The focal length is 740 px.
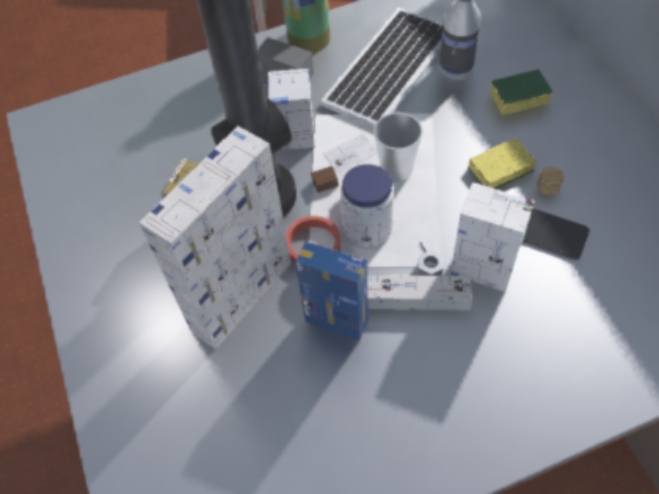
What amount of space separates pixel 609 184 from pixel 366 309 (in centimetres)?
49.7

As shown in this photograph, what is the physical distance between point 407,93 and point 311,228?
0.35m

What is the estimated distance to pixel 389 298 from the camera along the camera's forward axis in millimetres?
1142

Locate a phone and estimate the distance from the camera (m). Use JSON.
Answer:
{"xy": [556, 234], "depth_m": 1.219}

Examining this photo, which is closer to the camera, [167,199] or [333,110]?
[167,199]

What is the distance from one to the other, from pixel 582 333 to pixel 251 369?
0.50 metres

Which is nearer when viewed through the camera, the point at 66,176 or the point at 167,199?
the point at 167,199

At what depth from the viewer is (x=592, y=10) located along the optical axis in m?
1.40

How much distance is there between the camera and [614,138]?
1329mm

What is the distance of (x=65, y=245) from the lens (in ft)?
4.16

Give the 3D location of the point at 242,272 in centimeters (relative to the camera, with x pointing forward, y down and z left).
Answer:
(109.2, 3.7, 12.8)

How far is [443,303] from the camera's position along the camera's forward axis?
1147 mm

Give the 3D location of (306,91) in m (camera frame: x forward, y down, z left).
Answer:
(1.253, -0.263, 0.039)

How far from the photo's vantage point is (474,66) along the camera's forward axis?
144.3cm

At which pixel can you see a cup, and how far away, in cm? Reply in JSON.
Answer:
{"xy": [397, 135], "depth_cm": 128.8}

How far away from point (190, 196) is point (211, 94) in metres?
0.56

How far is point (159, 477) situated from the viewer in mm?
1051

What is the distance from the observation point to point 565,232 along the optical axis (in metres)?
1.22

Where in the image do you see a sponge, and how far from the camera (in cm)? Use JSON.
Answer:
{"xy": [521, 91], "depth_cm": 135.4}

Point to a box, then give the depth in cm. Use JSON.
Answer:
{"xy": [490, 236], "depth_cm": 107.1}
